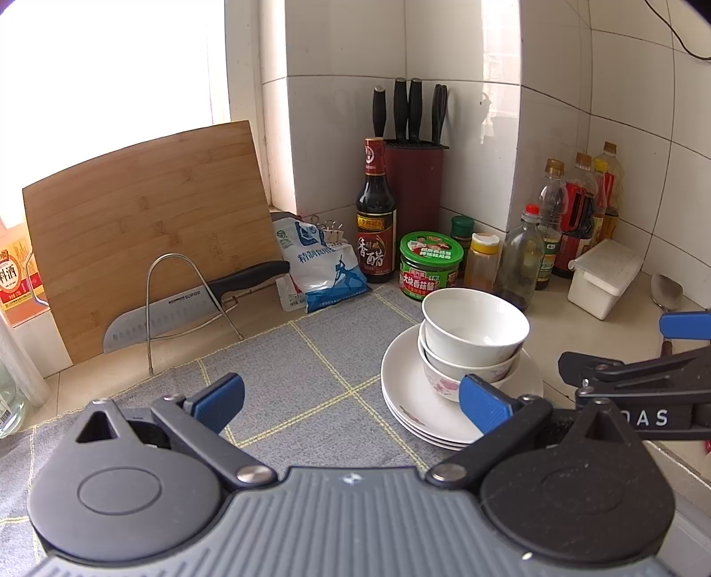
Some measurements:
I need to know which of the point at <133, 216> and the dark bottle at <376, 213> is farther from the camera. That would be the dark bottle at <376, 213>.
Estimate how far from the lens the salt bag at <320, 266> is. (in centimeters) It's about 51.1 centimeters away.
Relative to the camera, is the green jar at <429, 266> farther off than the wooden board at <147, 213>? yes
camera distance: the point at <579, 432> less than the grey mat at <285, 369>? yes
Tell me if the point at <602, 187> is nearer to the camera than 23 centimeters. no
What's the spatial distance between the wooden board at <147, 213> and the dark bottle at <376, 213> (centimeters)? Straight line: 34.0 centimeters.
